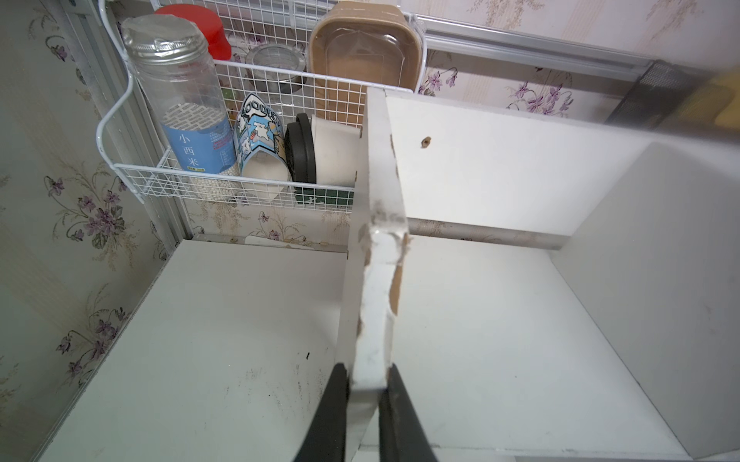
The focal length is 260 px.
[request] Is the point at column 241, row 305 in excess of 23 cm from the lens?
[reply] yes
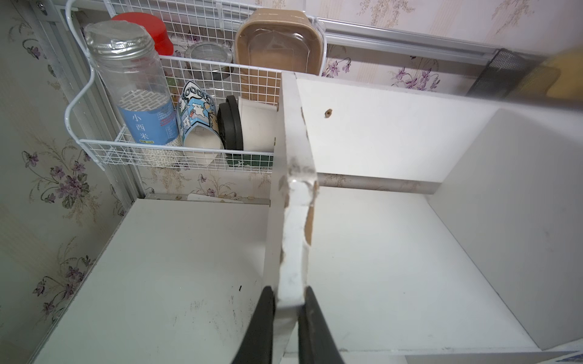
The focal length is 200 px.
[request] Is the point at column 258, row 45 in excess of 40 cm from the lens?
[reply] no
